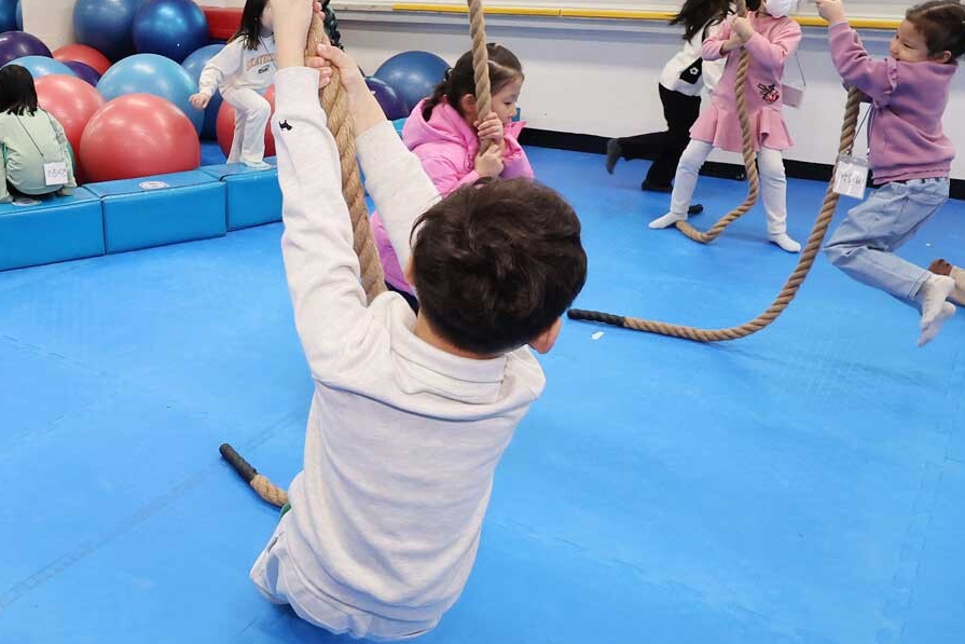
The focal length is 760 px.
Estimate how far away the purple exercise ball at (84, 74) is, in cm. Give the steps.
Opposite edges: (63, 62), (97, 82)
True span ≈ 29.0 cm
Span in the image = √((97 - 63)² + (82 - 62)²) = 39 px
Distance = focal length · true span / span in the image = 760 · 29.0 / 39 = 565.1 cm
